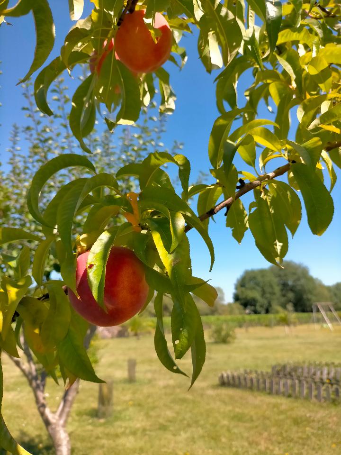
teleop here, will the ripe peach at pixel (115,289) fit between the pads at 20cm open? Yes or no? -> Yes.
